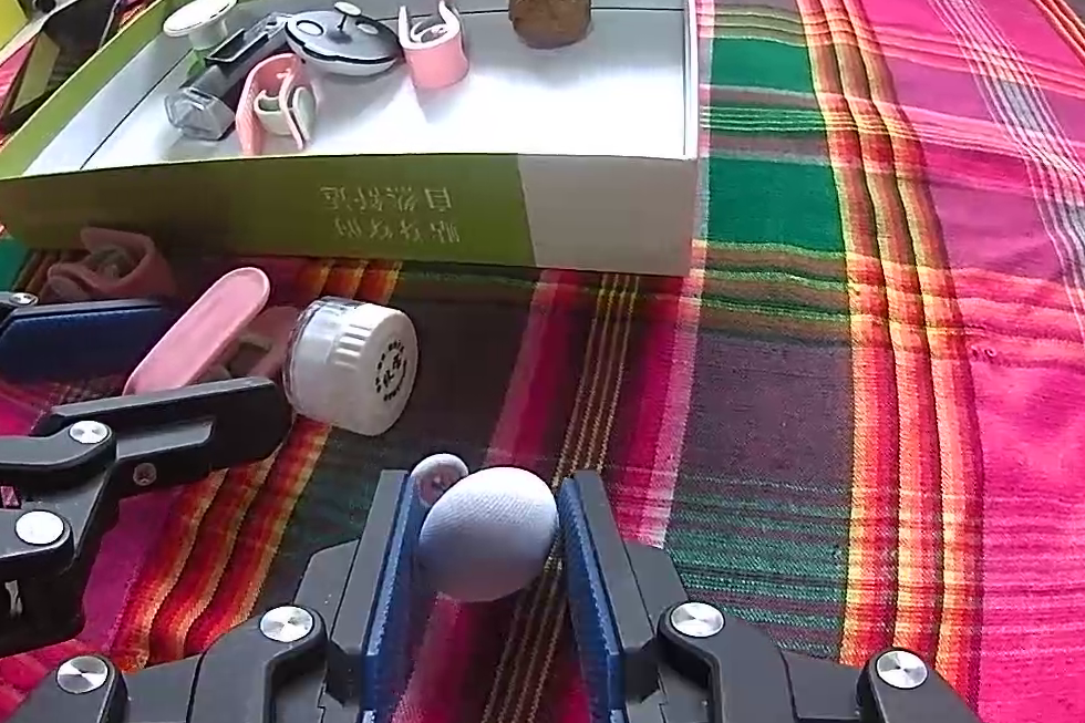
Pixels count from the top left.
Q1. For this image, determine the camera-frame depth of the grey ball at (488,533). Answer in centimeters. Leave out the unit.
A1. 10.7

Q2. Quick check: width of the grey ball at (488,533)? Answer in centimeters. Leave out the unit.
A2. 2.1

